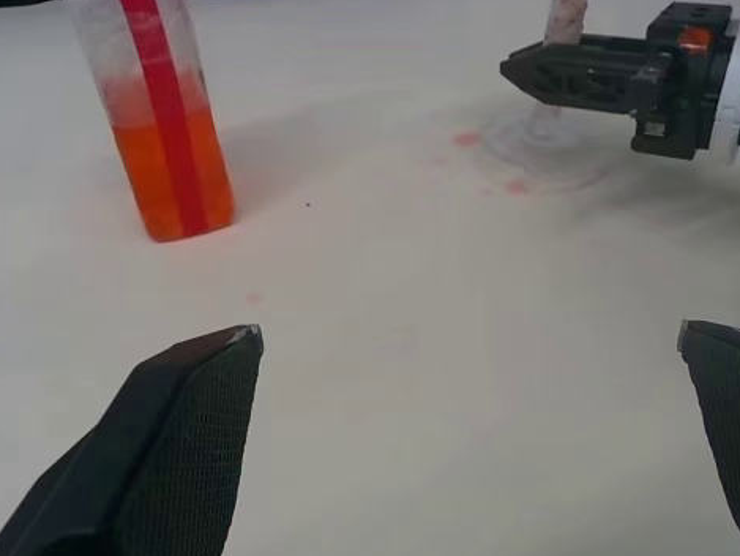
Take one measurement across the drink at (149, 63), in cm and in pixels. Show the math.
Physical span ~ 3.9 cm
Endpoints: (94, 76), (198, 52)
Span in pixels = sqrt((198 - 94)**2 + (76 - 52)**2) = 107 px
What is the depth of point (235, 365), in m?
0.091
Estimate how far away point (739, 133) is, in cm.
24.9
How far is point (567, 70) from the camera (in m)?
0.281
